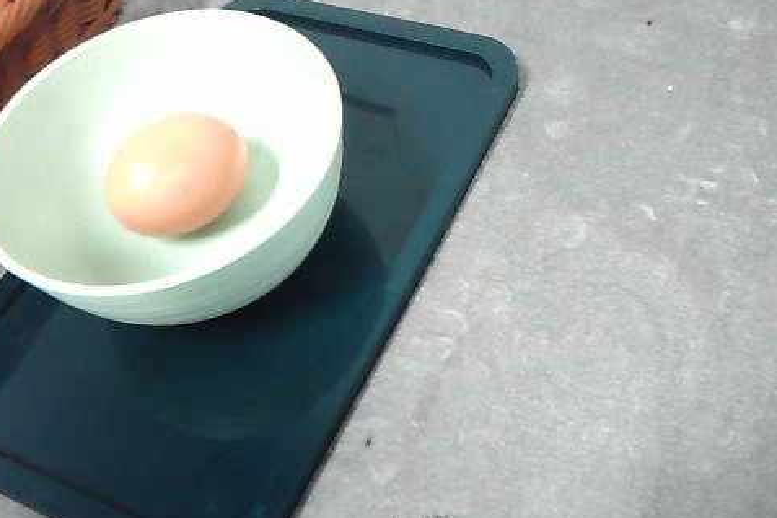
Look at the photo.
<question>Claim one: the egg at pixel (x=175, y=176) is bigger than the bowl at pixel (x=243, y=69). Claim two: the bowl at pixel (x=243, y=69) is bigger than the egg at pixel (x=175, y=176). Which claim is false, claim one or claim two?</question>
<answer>Claim one.</answer>
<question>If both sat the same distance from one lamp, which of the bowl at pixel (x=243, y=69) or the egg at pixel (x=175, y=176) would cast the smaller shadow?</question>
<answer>The egg.</answer>
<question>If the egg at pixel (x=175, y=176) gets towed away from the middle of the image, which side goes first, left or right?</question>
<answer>Left.</answer>
